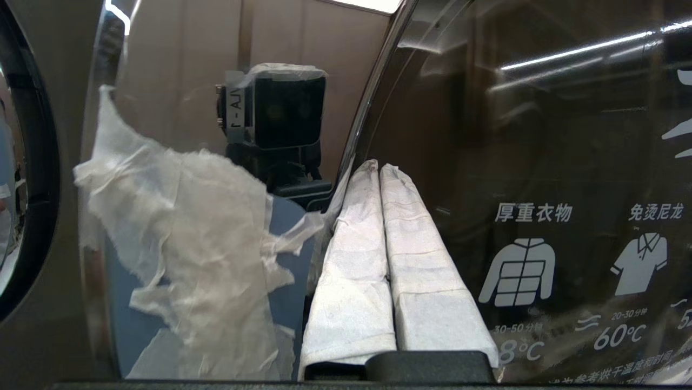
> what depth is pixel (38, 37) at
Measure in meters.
Pixel (38, 37) has a depth from the camera of 0.307 meters.
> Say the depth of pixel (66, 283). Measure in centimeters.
The depth of pixel (66, 283) is 36.7 centimeters.
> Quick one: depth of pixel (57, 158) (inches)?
The camera sees pixel (57, 158) at a depth of 13.4 inches.
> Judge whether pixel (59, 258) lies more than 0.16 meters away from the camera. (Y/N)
Y.
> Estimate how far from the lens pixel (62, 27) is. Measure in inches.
Along the camera's viewing axis, pixel (62, 27) is 12.0 inches out.
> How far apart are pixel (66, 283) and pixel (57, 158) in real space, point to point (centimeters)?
In the real scene, pixel (66, 283) and pixel (57, 158) are separated by 13.0 centimeters, point to point.
